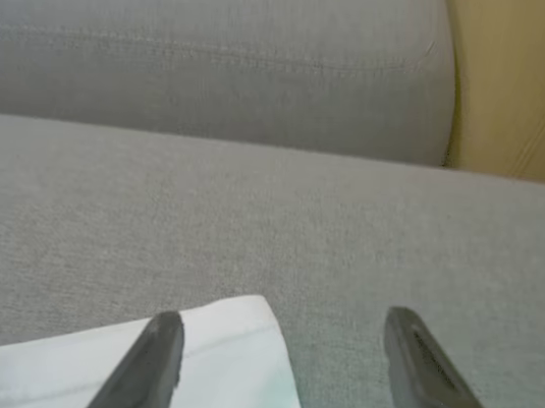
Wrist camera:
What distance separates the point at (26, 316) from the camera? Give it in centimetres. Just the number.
16.9

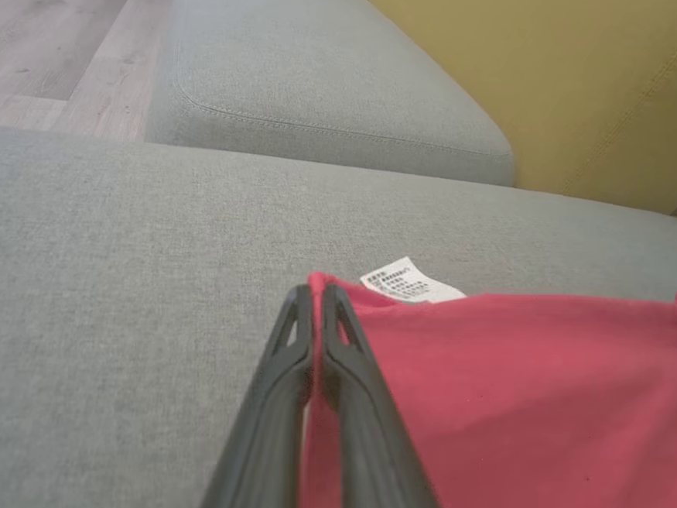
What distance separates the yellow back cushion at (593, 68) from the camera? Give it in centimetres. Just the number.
57.3

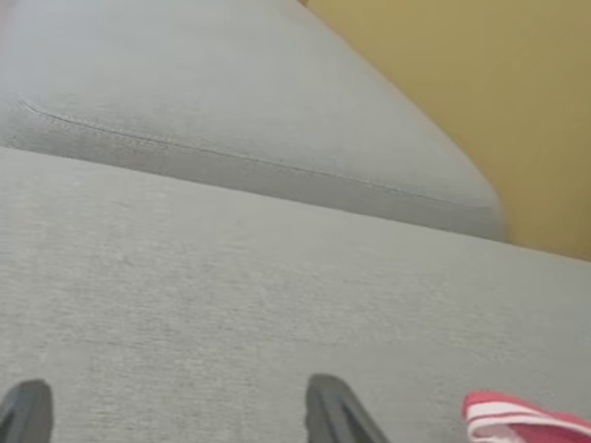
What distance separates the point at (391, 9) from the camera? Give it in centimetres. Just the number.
124.0

